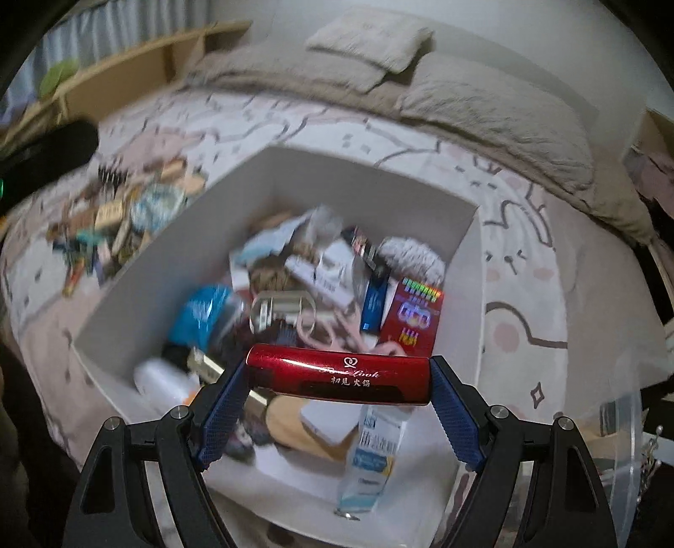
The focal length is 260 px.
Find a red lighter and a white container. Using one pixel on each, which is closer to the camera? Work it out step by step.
Red lighter: at (338, 380), depth ≈ 10.1 cm
White container: at (470, 236), depth ≈ 24.9 cm
Comparison: 10.1 < 24.9
Answer: red lighter
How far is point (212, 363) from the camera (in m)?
0.194
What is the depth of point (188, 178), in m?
0.383
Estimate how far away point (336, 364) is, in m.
0.104
